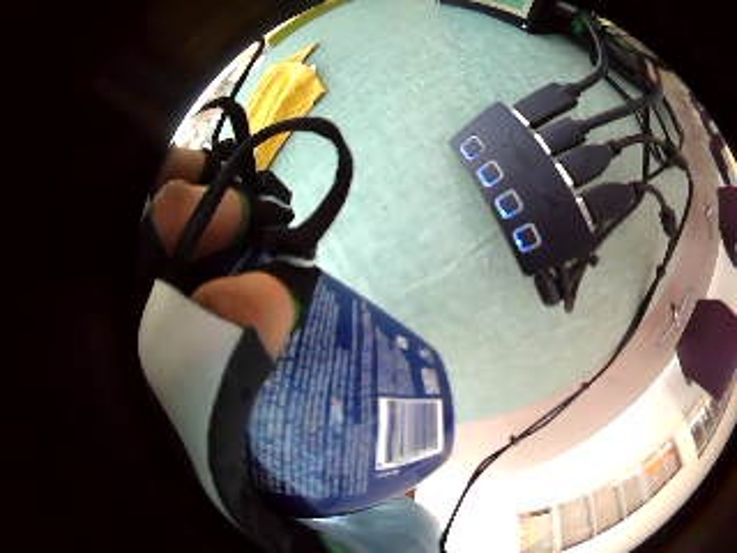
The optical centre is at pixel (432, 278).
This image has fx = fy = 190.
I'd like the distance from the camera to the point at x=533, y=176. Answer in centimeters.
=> 6.9 cm.
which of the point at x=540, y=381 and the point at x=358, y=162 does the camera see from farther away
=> The point at x=540, y=381.
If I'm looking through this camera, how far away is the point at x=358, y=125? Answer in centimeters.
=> 10.6 cm.
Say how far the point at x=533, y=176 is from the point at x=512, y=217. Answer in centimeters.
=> 2.3 cm.
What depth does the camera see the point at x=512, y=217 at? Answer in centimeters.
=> 8.3 cm.
